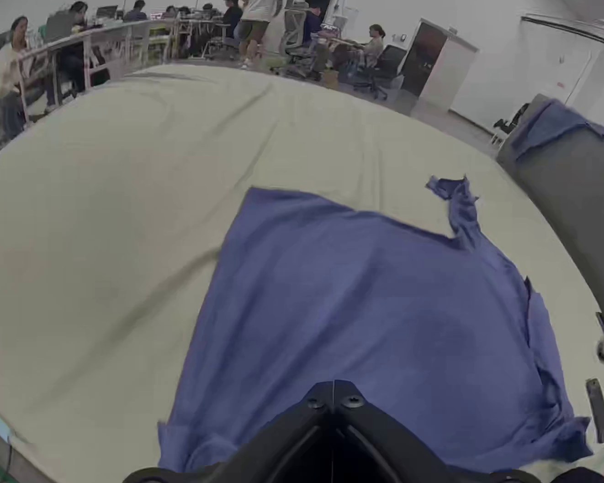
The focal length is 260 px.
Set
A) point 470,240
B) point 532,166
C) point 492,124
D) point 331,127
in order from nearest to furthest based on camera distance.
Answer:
1. point 470,240
2. point 331,127
3. point 532,166
4. point 492,124

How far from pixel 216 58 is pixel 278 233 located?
16.440 feet

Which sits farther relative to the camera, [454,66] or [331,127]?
[454,66]

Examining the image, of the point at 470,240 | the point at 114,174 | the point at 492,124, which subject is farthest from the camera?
the point at 492,124

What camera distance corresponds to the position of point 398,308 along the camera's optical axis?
1.015 feet

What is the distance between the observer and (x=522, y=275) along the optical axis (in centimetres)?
44.8

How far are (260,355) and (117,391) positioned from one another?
15.4 cm

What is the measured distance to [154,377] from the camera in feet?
0.673

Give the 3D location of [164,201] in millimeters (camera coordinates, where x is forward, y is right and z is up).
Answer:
(367, -211, 65)

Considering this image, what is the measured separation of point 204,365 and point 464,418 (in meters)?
0.295

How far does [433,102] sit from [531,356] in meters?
7.644

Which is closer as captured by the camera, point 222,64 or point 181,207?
point 181,207

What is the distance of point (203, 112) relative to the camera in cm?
62.3

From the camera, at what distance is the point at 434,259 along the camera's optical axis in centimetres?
38.8

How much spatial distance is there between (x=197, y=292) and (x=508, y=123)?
7.330 meters

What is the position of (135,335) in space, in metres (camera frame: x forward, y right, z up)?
(0.227, -0.177, -0.093)

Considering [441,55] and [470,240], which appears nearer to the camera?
[470,240]

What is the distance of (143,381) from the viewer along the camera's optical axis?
0.199 metres

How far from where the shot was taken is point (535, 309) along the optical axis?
34.8 cm

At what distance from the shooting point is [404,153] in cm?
71.7

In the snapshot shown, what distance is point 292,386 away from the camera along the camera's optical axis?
223 mm

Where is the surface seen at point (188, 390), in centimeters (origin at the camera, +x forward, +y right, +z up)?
(20.3, -10.9, -13.5)

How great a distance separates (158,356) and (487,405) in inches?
15.21
